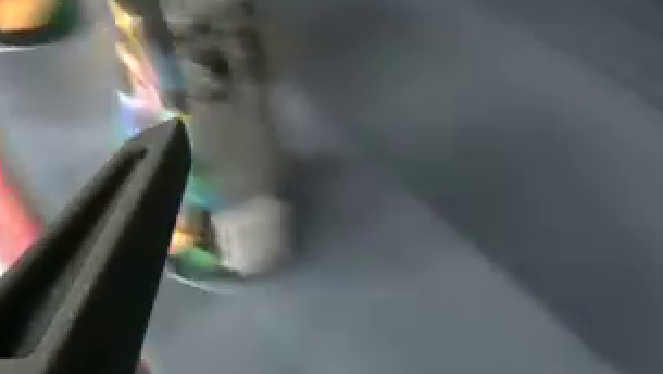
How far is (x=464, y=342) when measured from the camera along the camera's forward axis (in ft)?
0.973

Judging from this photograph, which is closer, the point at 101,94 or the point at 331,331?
the point at 331,331

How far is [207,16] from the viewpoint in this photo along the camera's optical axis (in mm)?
222

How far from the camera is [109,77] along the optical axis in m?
0.422

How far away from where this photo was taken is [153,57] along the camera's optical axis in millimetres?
230

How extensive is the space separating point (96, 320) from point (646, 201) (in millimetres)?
325

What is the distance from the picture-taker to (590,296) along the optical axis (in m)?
0.311

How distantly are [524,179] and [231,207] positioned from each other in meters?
0.166

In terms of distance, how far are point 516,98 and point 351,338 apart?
188mm

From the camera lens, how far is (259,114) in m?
0.259

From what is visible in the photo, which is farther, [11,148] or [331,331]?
[11,148]

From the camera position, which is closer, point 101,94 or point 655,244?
point 655,244

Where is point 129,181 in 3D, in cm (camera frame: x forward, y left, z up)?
(10.5, 2.8, 0.1)

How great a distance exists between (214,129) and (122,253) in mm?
157

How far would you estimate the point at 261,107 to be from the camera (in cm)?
25.8

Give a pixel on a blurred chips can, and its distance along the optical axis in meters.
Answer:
[194,59], 0.231 meters

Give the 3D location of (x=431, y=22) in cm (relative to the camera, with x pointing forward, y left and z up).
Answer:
(46.9, -6.8, 11.1)

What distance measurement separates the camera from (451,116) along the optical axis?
1.319ft
